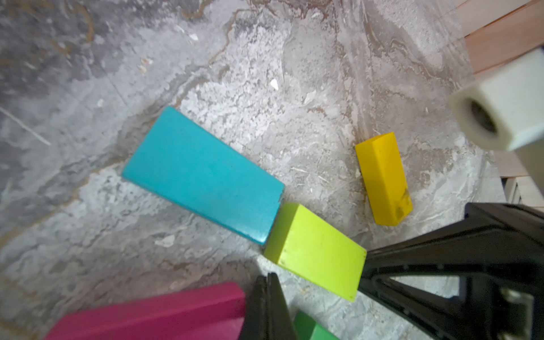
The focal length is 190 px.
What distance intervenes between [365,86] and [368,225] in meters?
0.103

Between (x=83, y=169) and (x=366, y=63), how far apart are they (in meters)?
0.192

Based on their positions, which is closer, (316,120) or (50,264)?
(50,264)

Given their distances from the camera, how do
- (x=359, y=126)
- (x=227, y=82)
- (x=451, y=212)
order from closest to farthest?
(x=227, y=82) < (x=359, y=126) < (x=451, y=212)

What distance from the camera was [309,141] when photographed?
0.394 ft

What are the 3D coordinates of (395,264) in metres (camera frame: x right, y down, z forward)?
(0.071, 0.047, 0.105)

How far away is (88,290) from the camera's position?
0.066 metres

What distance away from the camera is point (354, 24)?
0.153m

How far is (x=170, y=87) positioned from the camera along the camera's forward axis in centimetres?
8.3

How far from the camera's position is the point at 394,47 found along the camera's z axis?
7.15 inches

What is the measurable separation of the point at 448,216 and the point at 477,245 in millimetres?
167

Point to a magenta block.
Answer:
[152,311]

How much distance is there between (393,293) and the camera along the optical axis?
0.109 metres

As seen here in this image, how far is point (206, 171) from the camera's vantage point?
7.4 centimetres

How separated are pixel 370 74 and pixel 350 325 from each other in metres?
0.177

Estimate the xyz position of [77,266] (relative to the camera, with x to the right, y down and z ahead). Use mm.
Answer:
(-65, 30, 65)

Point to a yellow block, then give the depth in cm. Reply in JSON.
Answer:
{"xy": [382, 180], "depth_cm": 13.1}

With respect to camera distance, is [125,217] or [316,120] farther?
[316,120]

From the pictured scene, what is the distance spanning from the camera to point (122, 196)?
7.2 centimetres
